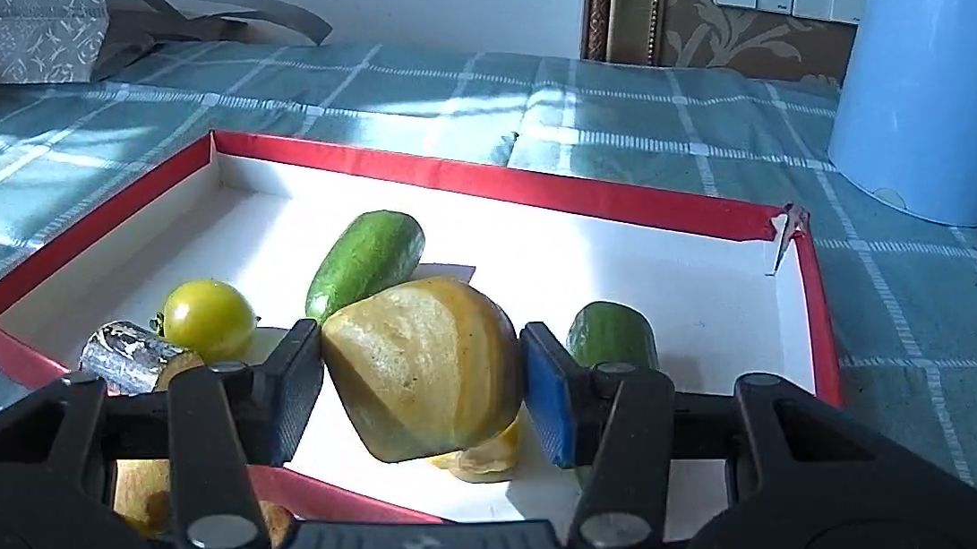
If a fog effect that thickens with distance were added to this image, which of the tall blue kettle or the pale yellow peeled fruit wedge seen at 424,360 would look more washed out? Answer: the tall blue kettle
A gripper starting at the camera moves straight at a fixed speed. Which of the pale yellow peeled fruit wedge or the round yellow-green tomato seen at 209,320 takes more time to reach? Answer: the round yellow-green tomato
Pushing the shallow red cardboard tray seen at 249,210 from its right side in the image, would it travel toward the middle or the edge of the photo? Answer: the edge
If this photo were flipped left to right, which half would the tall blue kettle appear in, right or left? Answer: left
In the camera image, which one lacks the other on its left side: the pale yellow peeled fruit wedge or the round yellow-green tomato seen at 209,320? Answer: the round yellow-green tomato
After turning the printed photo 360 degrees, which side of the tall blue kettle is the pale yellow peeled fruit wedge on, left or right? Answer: left
